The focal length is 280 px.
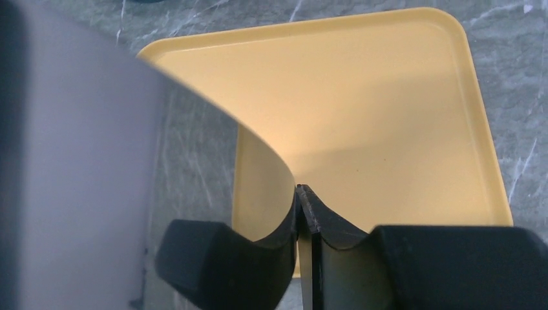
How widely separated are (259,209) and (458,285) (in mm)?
212

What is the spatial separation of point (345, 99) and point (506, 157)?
0.14 meters

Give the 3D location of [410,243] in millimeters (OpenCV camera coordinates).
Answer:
(16, 11, 34)

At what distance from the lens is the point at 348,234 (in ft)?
0.25

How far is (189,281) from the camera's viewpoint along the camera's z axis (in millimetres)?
41

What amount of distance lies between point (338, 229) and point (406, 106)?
0.20 m

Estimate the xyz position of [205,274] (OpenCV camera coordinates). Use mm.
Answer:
(-11, 19, 43)

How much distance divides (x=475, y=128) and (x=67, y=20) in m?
0.43

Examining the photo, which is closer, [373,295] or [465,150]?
[373,295]

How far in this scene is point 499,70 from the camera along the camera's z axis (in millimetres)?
243

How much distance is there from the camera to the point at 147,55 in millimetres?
281

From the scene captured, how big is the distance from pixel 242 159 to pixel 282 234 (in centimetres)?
17.1

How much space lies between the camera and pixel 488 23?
254 mm

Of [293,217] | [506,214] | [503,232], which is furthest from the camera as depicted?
[506,214]

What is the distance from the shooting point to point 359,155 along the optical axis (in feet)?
0.78

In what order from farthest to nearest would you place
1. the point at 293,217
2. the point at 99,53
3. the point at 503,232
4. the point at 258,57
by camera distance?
the point at 99,53, the point at 258,57, the point at 293,217, the point at 503,232

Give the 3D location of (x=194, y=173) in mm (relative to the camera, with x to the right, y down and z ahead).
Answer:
(-75, 18, 251)

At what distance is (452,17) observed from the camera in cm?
24.8

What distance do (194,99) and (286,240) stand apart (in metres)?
0.23

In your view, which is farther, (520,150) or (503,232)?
(520,150)

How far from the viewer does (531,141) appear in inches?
8.89

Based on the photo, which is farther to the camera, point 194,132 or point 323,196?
point 194,132

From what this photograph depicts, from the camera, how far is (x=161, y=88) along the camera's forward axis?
0.935 ft
